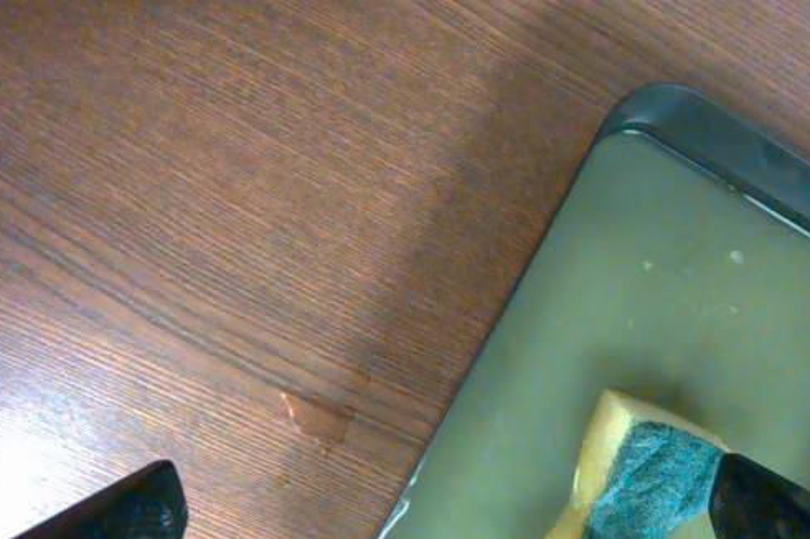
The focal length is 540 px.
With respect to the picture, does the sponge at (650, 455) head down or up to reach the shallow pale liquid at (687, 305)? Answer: up
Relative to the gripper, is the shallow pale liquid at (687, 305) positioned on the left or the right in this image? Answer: right
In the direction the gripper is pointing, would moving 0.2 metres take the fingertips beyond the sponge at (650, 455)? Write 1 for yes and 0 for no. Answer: 1
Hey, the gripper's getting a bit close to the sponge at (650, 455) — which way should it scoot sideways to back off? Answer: left
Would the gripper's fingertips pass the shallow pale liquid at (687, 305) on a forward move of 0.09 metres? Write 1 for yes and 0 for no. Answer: 0
